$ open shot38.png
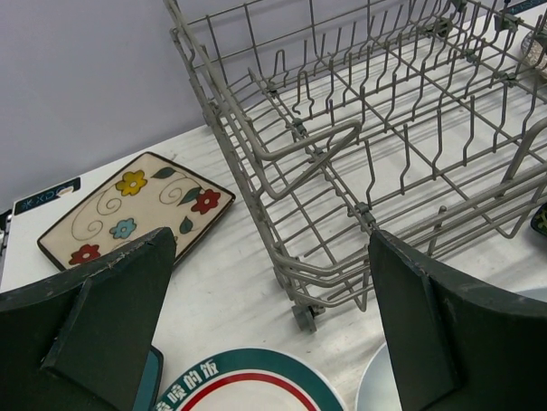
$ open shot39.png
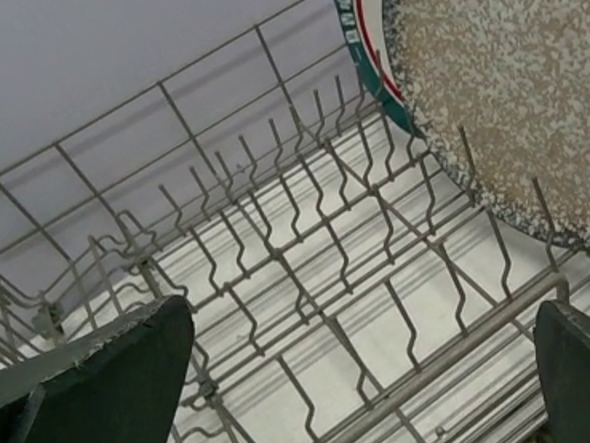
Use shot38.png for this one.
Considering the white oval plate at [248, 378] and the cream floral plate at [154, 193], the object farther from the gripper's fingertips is the cream floral plate.
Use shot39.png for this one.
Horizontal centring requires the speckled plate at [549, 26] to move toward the left.
